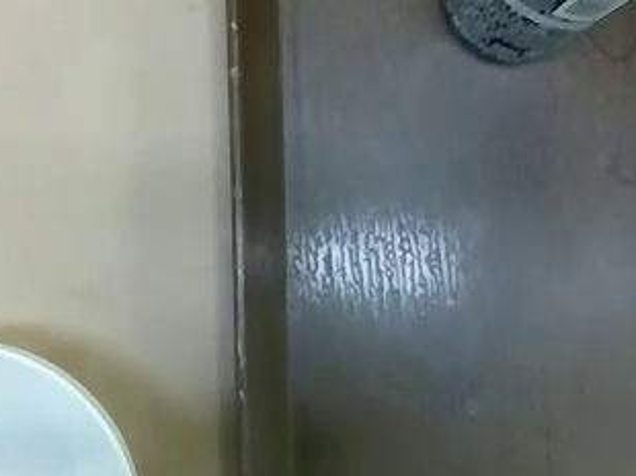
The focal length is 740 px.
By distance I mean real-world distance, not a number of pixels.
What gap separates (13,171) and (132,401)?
0.099m

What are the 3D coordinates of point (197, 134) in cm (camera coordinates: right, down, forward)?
(-4.4, -3.9, 27.2)

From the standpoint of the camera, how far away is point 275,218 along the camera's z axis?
26.9 cm

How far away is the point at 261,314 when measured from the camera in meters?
0.260

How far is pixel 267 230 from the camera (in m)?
0.266

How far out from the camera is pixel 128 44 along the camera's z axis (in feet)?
0.886

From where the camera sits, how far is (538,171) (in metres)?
0.281

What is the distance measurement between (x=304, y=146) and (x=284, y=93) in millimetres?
21

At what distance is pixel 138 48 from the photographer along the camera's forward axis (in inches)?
10.64

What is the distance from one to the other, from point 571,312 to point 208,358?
14.3 centimetres

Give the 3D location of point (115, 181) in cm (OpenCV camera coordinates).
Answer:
(-7.4, -2.2, 27.0)

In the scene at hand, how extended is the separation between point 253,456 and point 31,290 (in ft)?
0.344

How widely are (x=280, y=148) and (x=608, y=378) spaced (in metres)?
0.159

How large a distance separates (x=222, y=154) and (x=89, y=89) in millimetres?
57

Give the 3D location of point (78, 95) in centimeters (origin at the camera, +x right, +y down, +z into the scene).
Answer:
(-8.8, -5.6, 26.8)

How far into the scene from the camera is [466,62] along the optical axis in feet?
0.913

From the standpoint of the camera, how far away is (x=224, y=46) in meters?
0.273

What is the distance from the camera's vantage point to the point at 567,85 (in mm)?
283
